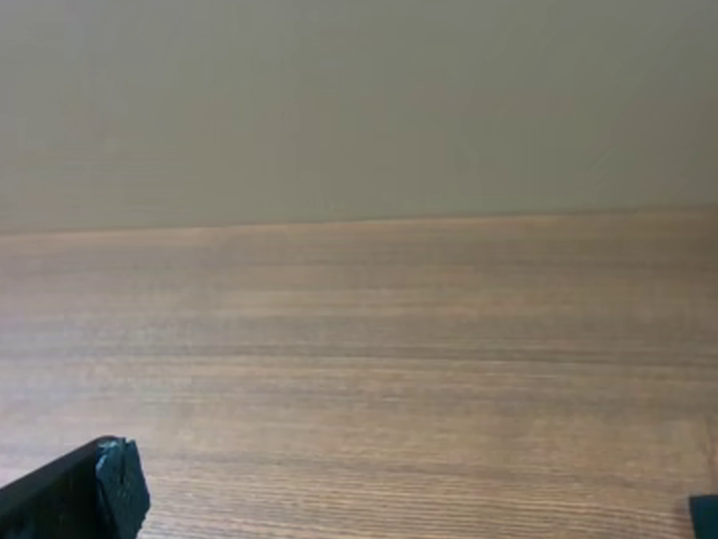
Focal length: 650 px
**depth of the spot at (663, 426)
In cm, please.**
34.5 cm

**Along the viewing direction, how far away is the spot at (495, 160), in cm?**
59.3 cm

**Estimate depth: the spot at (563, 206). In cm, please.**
59.8 cm

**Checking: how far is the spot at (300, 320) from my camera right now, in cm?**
51.3 cm

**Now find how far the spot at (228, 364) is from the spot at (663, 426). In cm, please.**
29.1 cm

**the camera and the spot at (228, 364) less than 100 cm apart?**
yes

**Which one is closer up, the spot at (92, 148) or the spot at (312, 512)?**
the spot at (312, 512)

